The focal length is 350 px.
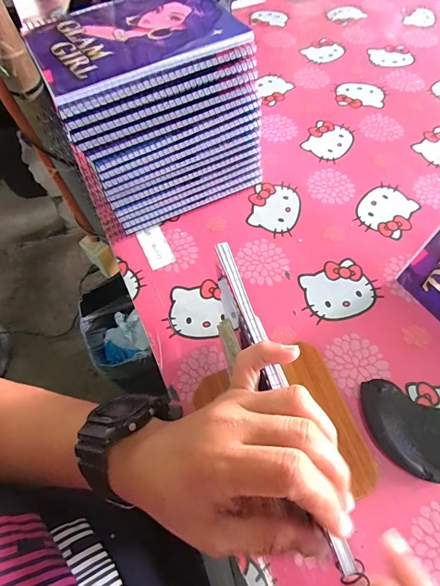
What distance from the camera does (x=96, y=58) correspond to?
0.345 m

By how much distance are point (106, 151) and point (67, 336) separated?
111.6cm

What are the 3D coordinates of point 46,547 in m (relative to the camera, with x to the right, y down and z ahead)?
(-0.110, 0.163, 0.229)

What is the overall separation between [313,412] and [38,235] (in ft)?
5.509

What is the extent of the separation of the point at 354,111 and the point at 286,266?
1.073 feet

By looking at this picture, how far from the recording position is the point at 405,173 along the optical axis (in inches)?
18.53

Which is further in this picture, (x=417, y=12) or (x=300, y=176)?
(x=417, y=12)

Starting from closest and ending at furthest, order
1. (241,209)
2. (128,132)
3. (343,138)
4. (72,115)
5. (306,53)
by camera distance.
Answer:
1. (72,115)
2. (128,132)
3. (241,209)
4. (343,138)
5. (306,53)

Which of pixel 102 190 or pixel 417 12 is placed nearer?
pixel 102 190

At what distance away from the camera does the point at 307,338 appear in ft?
1.200

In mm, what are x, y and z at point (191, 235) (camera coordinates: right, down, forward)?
(-36, -75, 452)

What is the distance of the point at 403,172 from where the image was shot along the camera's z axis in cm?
47.1

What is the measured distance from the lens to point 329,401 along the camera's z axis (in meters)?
0.324

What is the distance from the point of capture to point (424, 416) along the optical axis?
0.993 ft

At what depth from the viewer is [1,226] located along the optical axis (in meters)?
1.645

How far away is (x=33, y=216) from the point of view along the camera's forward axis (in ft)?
5.441

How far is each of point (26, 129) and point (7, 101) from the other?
5.4 centimetres

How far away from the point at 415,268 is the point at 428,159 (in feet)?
0.736

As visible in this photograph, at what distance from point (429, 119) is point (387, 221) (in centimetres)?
22.9

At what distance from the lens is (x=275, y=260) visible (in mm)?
421

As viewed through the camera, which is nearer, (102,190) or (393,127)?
(102,190)

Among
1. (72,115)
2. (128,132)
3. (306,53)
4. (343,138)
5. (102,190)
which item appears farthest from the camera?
(306,53)

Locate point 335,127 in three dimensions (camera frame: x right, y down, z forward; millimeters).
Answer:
(183, -260, 532)
